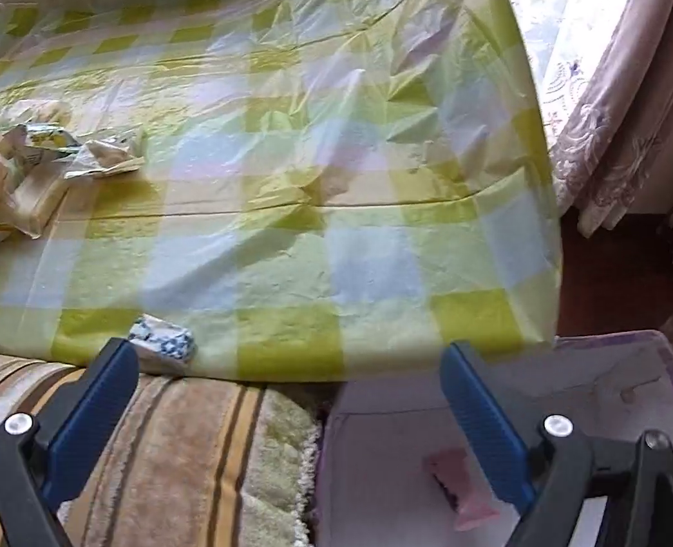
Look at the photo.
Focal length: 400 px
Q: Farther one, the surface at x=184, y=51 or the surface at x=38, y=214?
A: The surface at x=184, y=51 sits farther back.
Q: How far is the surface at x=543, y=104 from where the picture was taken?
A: 0.990 metres, roughly.
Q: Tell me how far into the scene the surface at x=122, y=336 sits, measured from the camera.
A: About 0.198 metres from the camera.
